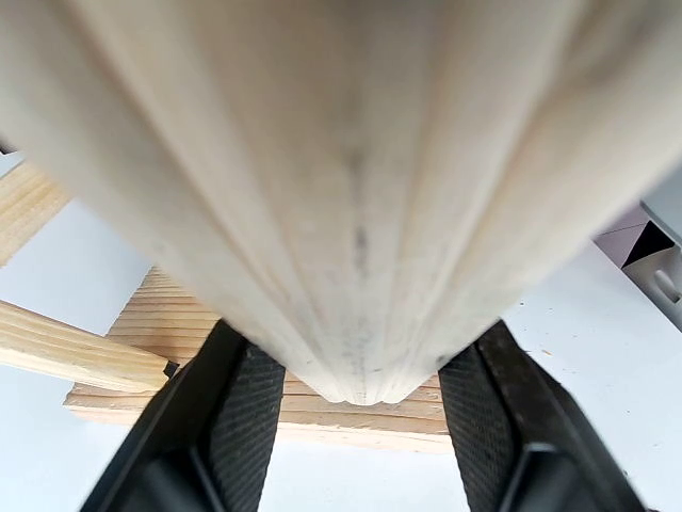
more distant of point 518,270 / point 160,307: point 160,307
nearest to cam (point 296,480|point 573,168): point 573,168
estimated depth of point 287,216 (millimetres): 41
point 327,180 depth from viewpoint (millimetres): 37
point 367,32 distance from viewpoint (millimetres): 28
